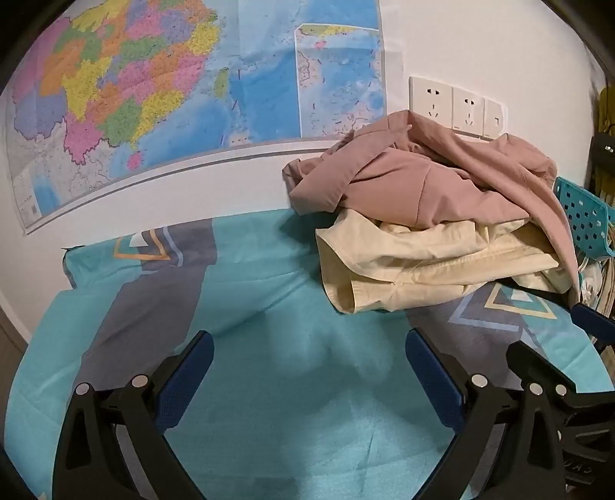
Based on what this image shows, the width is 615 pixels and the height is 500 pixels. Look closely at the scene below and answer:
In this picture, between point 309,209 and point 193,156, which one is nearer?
point 309,209

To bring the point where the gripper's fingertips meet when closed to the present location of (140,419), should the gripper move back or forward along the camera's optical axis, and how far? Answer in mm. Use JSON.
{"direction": "back", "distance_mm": 85}

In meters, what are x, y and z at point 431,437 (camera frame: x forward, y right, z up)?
(0.138, 0.104, -0.147)

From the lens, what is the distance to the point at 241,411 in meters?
0.174

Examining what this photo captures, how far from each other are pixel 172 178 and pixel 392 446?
1.461ft

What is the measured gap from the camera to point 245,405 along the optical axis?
7.05 inches

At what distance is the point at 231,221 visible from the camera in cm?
37.4

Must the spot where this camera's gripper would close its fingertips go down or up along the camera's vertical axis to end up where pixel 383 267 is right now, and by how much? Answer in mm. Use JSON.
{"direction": "up", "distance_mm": 30}

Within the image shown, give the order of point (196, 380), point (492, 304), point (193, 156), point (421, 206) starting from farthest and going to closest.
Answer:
point (193, 156) → point (492, 304) → point (421, 206) → point (196, 380)

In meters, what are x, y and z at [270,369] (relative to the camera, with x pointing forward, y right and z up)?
(0.210, -0.036, -0.102)

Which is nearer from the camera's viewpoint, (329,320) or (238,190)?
(329,320)

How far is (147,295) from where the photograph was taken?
297mm

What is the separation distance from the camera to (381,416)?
16.4 cm

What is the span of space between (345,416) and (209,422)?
12.0 centimetres

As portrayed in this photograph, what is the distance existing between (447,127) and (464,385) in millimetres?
418

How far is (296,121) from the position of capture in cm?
30.2

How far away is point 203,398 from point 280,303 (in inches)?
5.53

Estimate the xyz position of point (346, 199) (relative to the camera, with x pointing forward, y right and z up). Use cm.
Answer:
(22.6, 3.8, 6.2)

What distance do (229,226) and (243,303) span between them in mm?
153

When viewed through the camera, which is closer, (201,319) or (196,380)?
(196,380)

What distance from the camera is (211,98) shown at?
0.855 ft

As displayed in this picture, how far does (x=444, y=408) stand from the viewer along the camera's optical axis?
65mm

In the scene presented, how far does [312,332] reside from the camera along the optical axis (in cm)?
24.2

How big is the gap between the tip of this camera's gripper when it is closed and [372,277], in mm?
107

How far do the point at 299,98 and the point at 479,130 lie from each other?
337 millimetres

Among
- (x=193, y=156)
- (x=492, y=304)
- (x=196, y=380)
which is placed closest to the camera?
(x=196, y=380)

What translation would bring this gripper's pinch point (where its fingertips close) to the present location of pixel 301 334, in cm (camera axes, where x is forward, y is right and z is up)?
(11.1, -0.6, -4.0)
